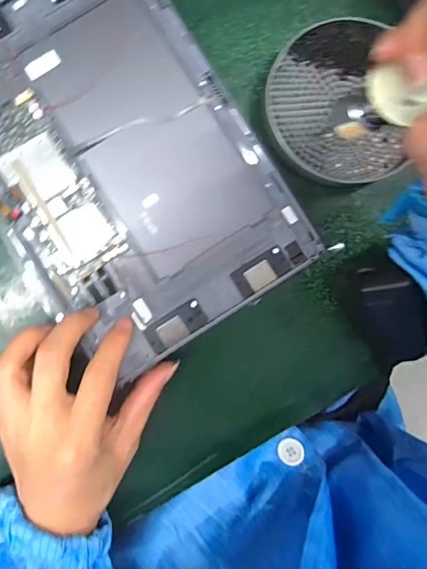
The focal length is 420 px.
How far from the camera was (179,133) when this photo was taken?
26.9 centimetres

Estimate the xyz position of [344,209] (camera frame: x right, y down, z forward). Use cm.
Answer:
(8.9, -5.9, 32.6)

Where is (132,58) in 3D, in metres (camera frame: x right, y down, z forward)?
(-0.055, -0.155, 0.258)

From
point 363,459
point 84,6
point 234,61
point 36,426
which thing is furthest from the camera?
point 363,459

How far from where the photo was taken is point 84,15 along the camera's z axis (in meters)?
0.245

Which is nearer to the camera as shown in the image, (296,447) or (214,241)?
(214,241)

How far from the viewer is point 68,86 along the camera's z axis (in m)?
0.249

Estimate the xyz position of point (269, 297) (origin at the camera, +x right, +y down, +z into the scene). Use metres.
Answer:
(0.034, 0.005, 0.315)

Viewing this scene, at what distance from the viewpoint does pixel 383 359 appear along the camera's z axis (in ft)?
1.100

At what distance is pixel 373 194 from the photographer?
1.076ft

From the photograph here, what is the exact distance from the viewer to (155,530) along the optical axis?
349mm

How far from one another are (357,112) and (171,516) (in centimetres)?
31.9

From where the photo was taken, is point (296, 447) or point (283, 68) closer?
point (283, 68)

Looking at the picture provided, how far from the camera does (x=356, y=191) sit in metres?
0.327

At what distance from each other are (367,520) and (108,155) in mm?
289

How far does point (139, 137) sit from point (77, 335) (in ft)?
0.442

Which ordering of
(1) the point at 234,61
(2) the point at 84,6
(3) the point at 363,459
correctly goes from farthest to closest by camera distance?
(3) the point at 363,459 → (1) the point at 234,61 → (2) the point at 84,6

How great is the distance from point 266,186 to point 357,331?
0.127 meters

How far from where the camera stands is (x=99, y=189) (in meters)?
0.257

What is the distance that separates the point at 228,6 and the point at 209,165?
128 mm

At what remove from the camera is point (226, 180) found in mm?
278

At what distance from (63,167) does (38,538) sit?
8.72 inches

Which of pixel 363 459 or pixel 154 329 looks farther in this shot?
pixel 363 459
